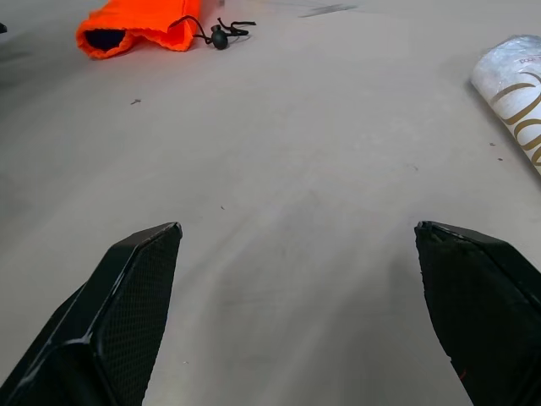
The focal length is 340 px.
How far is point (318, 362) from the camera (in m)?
0.115
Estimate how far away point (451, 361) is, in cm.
7.7
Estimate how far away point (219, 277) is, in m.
0.148
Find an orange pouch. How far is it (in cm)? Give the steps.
Pixel: (112, 29)
Opposite edges: (78, 29), (196, 29)
Apparent size = 196 − 78 = 118 px
Real size ≈ 11.9 cm
Depth = focal length × real size / apparent size = 340 × 11.9 / 118 = 34.3 cm
